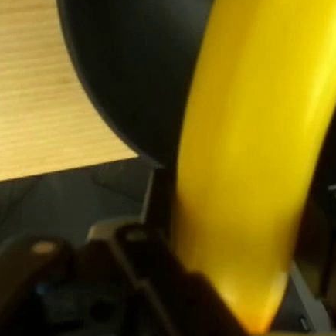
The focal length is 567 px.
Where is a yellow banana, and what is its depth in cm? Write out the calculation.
Position in the image: (294, 49)
Edges: (197, 62), (331, 117)
Apparent size = sqrt((331 - 197)**2 + (117 - 62)**2) = 145 px
Actual size ~ 3.3 cm
Depth = focal length * actual size / apparent size = 567 * 3.3 / 145 = 12.9 cm
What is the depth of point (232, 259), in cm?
13.8
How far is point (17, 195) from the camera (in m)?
1.127
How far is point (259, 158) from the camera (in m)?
0.128
